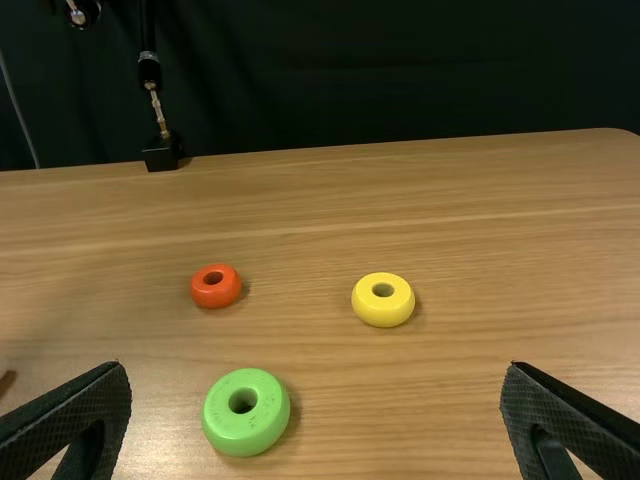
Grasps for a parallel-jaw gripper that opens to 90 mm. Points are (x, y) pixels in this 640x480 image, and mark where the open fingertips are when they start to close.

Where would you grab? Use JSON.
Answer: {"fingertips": [[188, 442], [304, 394]]}

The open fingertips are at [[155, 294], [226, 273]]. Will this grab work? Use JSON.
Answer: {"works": false, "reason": "slips"}

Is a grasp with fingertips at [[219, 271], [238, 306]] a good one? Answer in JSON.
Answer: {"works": true}

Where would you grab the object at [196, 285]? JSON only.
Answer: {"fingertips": [[181, 303], [253, 281]]}

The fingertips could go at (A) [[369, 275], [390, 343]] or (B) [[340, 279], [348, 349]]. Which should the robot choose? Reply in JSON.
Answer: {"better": "A", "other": "slips"}

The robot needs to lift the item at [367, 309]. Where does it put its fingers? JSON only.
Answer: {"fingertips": [[339, 303], [428, 309]]}

